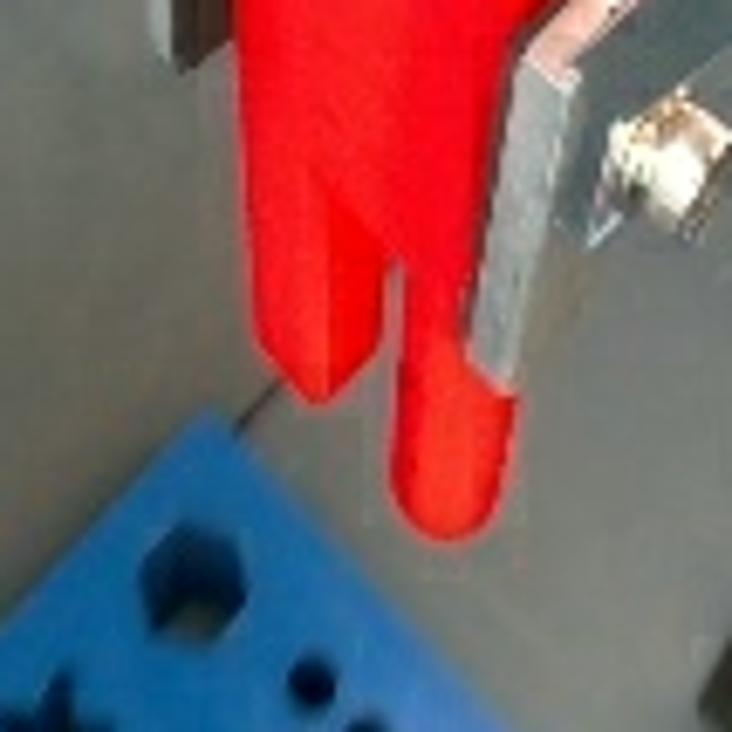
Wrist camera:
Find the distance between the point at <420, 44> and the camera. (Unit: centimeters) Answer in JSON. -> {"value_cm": 12.3}
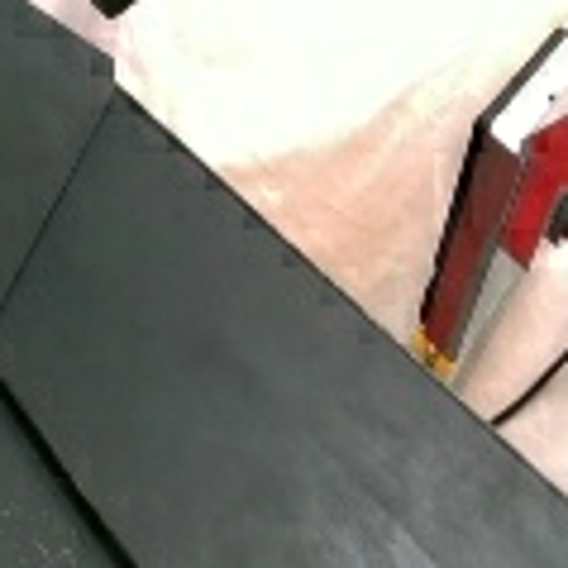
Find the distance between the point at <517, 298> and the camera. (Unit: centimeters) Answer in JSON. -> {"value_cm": 55.6}
